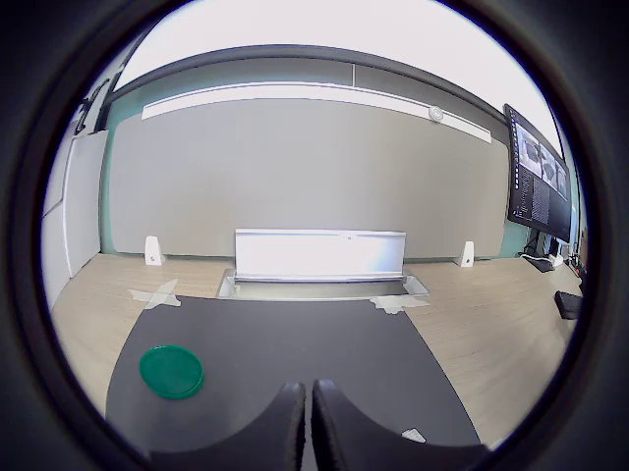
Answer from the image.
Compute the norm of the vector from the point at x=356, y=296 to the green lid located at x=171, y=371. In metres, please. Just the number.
0.318
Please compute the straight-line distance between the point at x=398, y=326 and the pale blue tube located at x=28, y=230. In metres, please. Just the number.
not in the image
